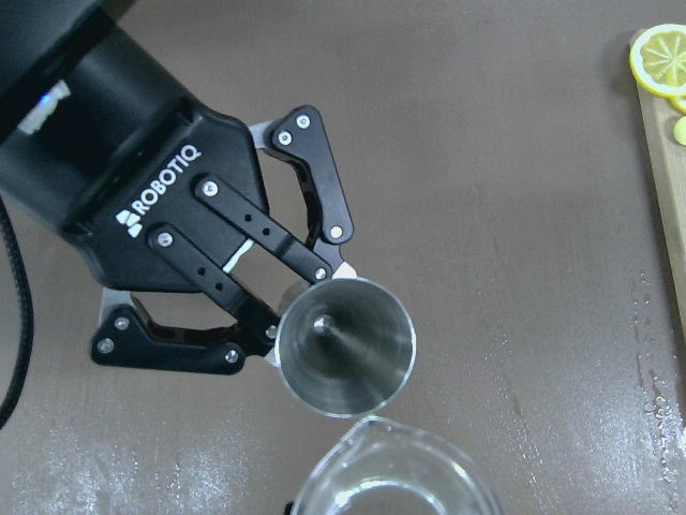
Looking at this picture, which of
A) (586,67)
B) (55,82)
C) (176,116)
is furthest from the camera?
(586,67)

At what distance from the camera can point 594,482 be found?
13.88 inches

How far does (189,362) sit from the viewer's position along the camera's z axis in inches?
7.72

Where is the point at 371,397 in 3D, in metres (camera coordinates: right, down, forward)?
(0.009, 0.049, 0.171)

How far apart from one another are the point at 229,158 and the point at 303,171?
0.032 metres

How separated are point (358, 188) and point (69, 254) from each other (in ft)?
0.761

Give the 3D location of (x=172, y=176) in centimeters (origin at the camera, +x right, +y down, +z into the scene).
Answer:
(-6.5, -3.0, 18.7)

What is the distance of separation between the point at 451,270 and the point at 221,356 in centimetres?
22.2

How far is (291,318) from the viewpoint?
17.1cm

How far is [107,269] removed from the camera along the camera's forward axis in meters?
0.185

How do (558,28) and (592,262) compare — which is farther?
(558,28)

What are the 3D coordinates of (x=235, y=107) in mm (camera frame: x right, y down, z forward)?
(-88, -119, 399)

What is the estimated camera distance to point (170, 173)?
7.36 inches

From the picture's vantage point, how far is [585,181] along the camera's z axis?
15.06 inches

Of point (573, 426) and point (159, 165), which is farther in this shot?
point (573, 426)

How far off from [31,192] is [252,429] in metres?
0.252

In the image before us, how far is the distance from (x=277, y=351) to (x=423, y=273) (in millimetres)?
231

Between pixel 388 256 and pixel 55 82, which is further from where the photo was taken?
pixel 388 256

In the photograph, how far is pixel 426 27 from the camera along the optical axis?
40.4 centimetres

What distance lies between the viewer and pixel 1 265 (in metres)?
0.387

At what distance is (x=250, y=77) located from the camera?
402 millimetres

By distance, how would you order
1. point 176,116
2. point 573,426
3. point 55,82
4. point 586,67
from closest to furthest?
point 55,82 < point 176,116 < point 573,426 < point 586,67

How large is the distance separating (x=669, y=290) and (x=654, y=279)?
1.3cm
